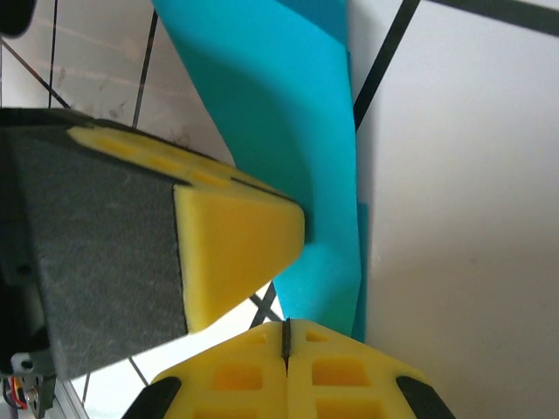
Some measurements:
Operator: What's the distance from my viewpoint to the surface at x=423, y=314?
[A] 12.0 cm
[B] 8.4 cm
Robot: [B]
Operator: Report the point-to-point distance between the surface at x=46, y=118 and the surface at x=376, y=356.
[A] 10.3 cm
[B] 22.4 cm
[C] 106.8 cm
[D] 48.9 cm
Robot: [A]
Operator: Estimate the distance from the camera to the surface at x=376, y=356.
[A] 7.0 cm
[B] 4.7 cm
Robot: [A]
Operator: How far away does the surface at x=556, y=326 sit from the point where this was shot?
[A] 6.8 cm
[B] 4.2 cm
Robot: [A]
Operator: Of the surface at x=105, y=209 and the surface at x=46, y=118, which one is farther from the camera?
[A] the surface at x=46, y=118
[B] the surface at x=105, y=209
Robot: [A]
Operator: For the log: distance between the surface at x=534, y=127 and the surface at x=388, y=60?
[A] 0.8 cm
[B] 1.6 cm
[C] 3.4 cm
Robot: [C]
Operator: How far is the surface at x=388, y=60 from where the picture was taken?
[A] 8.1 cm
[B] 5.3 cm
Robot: [A]
